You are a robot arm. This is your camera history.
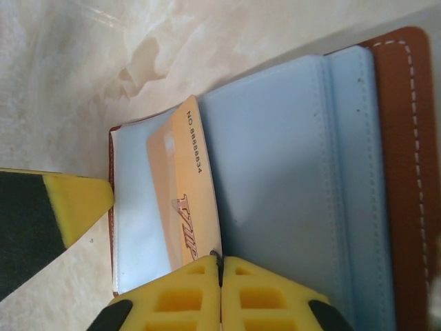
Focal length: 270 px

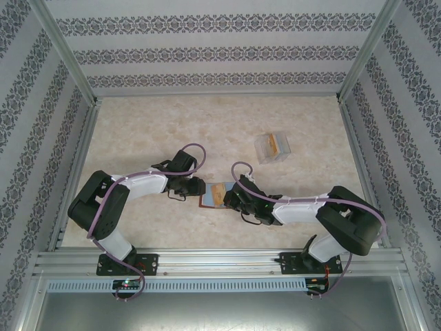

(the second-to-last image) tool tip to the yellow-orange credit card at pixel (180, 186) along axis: 3.5cm
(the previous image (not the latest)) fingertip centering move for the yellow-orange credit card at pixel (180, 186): 1.8cm to the left, then 1.4cm up
